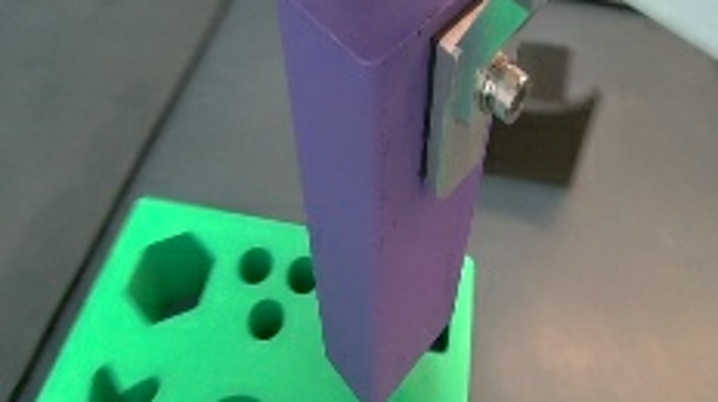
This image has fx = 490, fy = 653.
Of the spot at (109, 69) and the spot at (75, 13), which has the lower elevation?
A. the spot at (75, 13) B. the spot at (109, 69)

B

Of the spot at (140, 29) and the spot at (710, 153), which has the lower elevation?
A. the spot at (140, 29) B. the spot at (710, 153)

B

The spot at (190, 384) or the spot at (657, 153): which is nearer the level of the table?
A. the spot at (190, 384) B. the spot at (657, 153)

B

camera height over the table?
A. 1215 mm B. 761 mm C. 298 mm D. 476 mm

C

